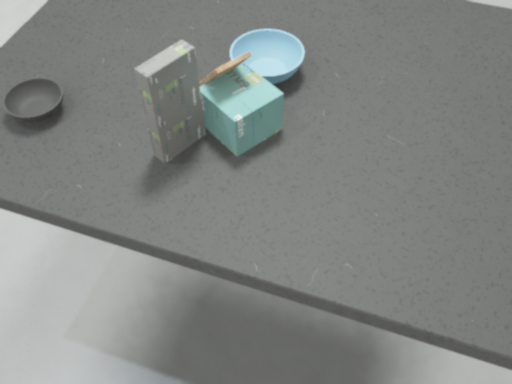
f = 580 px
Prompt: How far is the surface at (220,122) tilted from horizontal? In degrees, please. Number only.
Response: 90

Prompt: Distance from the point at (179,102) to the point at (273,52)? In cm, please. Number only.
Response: 26.6

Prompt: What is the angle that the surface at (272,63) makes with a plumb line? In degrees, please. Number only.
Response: 88

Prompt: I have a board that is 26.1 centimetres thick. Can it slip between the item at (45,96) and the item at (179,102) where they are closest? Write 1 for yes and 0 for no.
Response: 0

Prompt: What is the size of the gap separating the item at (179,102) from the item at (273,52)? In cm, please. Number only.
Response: 11.2

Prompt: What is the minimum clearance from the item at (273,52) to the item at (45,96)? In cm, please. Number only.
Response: 27.2

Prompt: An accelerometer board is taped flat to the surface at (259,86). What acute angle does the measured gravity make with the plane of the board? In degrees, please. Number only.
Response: 90

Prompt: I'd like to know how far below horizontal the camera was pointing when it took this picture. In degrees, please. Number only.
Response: 52

